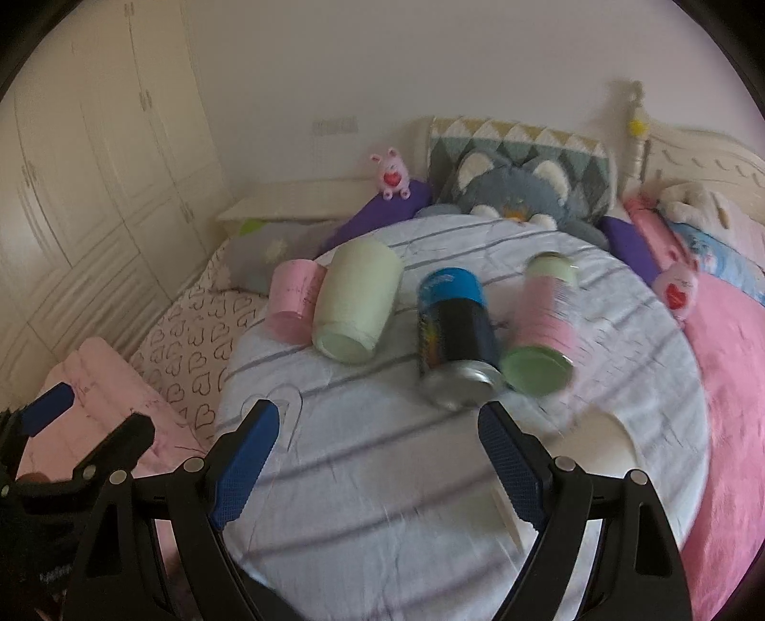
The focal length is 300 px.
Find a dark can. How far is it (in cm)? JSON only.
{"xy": [460, 374], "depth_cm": 20.1}
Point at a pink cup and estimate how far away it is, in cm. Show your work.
Position in the image: (296, 283)
Edge pixels: (284, 341), (302, 259)
Apparent size = √((302 - 284)² + (341 - 259)²) = 84 px
Actual size ≈ 8.9 cm
Depth = focal length · actual size / apparent size = 300 · 8.9 / 84 = 31.8 cm
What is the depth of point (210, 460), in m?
0.07
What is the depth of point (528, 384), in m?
0.22
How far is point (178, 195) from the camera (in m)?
1.39
